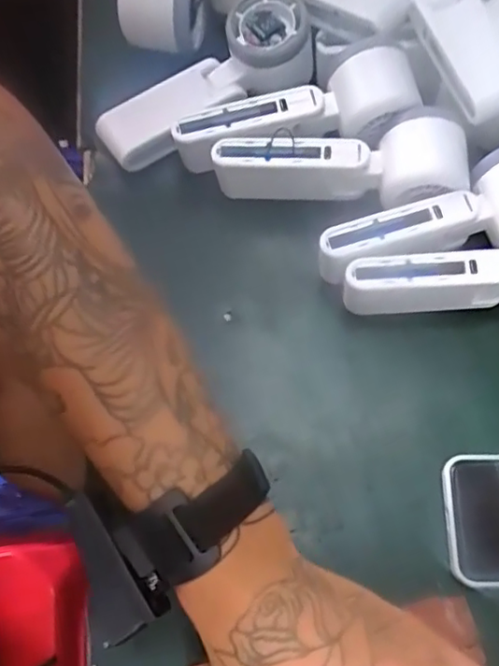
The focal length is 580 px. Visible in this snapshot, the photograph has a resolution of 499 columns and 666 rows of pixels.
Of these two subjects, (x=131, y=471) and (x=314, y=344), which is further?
(x=314, y=344)

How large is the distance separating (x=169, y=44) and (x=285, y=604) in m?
0.41

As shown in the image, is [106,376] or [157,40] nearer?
[106,376]

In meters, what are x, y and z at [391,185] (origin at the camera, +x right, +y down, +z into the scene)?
(0.091, -0.094, 0.376)

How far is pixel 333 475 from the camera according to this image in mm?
350

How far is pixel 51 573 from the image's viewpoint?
1.941ft

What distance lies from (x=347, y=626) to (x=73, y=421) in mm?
145

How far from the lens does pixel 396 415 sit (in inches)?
14.18

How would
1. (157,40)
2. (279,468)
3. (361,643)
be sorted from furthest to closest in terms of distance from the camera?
(157,40) → (279,468) → (361,643)

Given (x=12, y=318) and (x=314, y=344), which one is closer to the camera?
(x=12, y=318)

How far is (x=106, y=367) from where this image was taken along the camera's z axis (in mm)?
246

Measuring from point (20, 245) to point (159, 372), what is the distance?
7.4 centimetres

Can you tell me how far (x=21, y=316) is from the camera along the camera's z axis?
0.24 meters

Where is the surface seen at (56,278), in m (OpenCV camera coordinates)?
(-0.077, -0.021, 0.240)

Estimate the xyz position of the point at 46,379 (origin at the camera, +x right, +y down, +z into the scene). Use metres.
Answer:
(-0.085, 0.020, 0.249)

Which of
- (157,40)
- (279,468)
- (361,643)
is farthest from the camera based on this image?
(157,40)

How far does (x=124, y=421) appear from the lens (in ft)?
0.81

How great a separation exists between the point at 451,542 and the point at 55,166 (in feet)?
0.93

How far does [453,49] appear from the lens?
0.39m

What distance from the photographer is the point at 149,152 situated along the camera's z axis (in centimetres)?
41.8

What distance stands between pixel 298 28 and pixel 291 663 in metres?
0.38

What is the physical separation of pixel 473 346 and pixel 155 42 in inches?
12.88

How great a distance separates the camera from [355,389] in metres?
0.37
